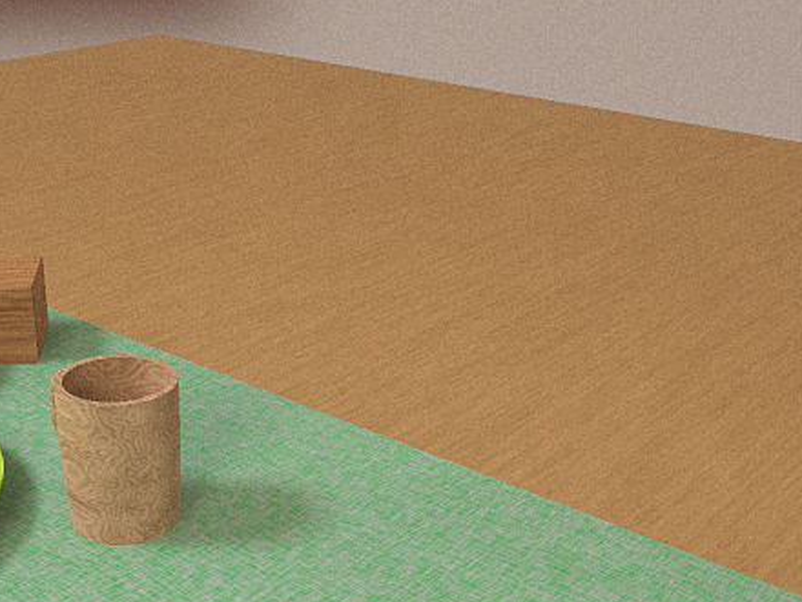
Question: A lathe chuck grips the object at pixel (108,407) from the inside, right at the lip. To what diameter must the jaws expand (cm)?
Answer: 6.2 centimeters

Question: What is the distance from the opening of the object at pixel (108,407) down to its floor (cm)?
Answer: 8.7 centimeters

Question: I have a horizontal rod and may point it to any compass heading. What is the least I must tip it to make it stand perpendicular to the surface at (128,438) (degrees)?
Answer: 1°

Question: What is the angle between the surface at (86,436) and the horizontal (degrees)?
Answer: 89°

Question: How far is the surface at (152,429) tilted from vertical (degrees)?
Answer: 1°

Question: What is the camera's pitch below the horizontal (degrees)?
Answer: 21°

